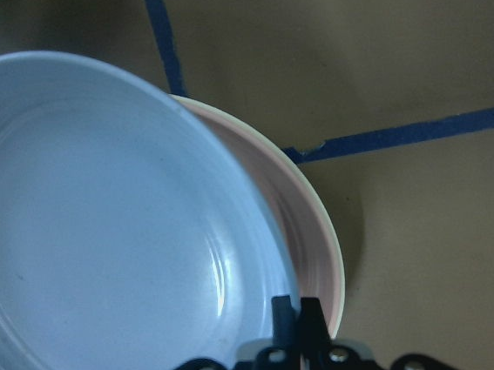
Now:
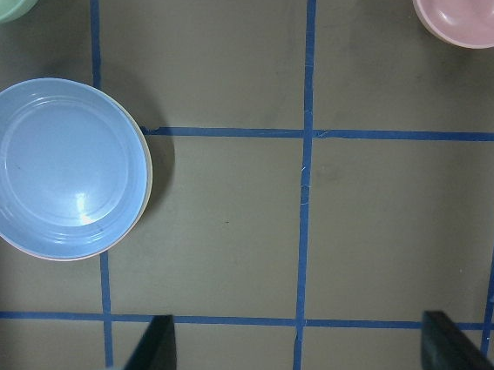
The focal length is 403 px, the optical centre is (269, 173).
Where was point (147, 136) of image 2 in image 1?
[303, 165]
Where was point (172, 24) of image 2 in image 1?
out of view
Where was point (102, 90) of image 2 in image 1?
[189, 91]
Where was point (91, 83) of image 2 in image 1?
[165, 81]
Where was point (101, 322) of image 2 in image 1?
out of view
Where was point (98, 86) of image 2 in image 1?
[180, 85]
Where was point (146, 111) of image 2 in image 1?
[291, 114]
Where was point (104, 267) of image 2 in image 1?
out of view
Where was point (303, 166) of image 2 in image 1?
out of view
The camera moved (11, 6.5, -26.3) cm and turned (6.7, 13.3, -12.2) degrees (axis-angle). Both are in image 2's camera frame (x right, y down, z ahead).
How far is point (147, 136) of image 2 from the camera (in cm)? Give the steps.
Same point in image 1: (303, 165)
Lens distortion: small
Corrected for the turn = (303, 165) rotated by (-6.7, -13.3, 12.2) degrees = (205, 210)
Parallax in y = 210 − 136 = 74 px
Pixels from centre = 210 − 173 = 37 px
Depth = (focal length × move down − pixels from centre × move ahead) / parallax = (403 × 6.5 − 37 × (-26.3)) / 74 = (2619.5 − (-973.1)) / 74 = 3592.6 / 74 = 48.5 cm
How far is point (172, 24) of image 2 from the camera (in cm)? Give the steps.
Same point in image 1: out of view, so can't triangulate
Estimated depth ≈ 45.7 cm
